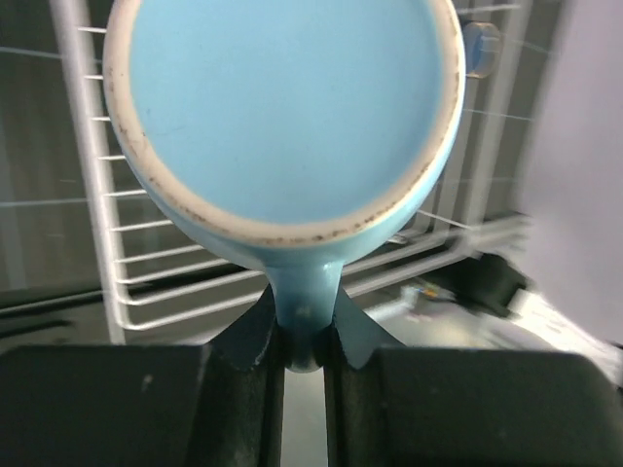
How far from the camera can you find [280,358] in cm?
9.7

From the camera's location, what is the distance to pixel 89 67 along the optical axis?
0.937ft

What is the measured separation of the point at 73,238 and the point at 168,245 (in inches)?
3.17

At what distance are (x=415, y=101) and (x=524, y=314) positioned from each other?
546 millimetres

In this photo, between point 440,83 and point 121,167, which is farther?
point 121,167

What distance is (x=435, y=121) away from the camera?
0.060 metres

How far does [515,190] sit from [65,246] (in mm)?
745

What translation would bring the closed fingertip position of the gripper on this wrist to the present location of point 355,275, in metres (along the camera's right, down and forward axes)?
(0.063, 0.037, 0.374)

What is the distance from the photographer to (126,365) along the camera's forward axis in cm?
3.3

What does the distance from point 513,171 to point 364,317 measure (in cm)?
72.6

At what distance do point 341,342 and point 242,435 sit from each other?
0.031m

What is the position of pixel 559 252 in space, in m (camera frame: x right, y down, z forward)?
(0.489, 0.033, 0.749)

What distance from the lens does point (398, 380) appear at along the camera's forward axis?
0.118ft

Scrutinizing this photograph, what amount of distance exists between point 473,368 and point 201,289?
395 mm

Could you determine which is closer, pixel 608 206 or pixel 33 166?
pixel 33 166

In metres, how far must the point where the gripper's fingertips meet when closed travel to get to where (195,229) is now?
0.093

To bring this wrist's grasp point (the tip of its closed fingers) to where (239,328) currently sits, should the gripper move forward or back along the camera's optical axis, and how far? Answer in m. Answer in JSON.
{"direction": "back", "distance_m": 0.057}

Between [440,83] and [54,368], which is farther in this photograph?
[440,83]

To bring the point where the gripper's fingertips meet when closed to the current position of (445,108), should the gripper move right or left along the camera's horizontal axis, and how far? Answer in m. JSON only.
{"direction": "right", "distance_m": 0.025}

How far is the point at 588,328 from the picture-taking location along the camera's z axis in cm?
72.2

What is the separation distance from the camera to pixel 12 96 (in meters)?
0.266

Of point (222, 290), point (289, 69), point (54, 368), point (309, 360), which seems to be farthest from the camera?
point (222, 290)

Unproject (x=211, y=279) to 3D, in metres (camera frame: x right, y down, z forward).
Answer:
(-0.108, 0.047, 0.408)

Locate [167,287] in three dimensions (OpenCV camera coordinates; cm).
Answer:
(-14.5, 5.2, 38.3)

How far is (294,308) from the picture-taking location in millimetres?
88

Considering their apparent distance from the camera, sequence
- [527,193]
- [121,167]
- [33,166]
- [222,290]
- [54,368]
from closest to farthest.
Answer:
[54,368] → [33,166] → [121,167] → [222,290] → [527,193]

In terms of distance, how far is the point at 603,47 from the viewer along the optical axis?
2.116ft
